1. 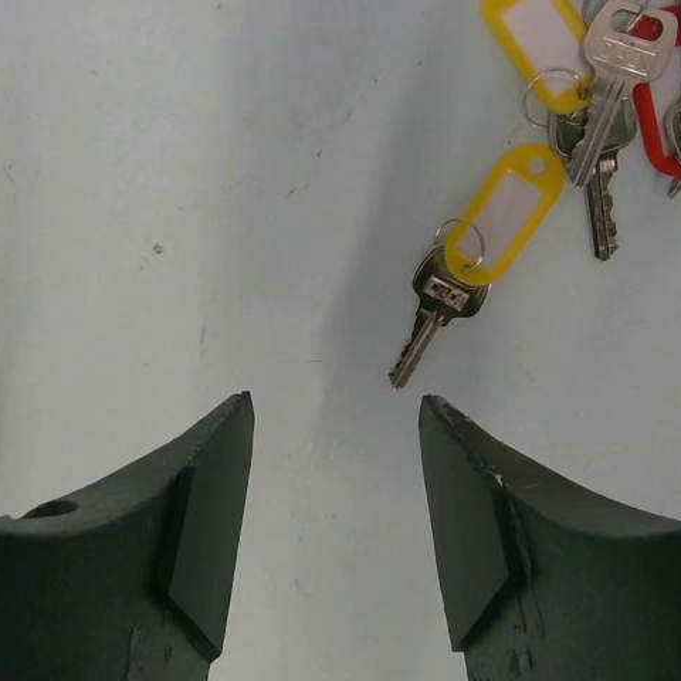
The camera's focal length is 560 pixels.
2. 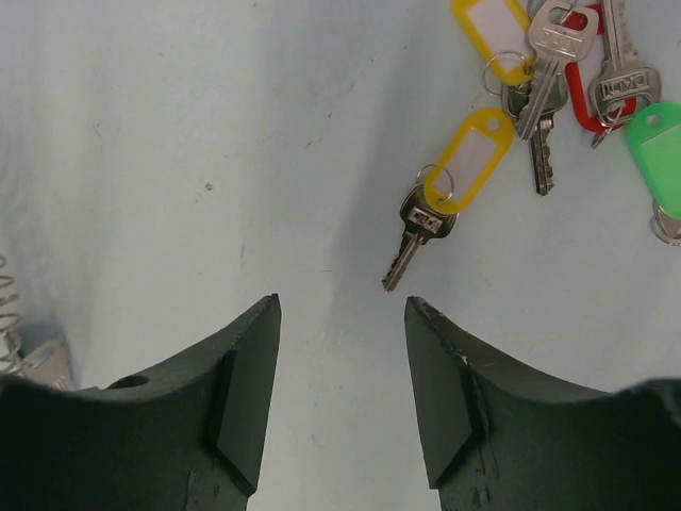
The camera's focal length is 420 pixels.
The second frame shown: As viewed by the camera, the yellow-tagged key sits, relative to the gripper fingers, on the right.
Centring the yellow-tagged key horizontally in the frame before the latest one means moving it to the left.
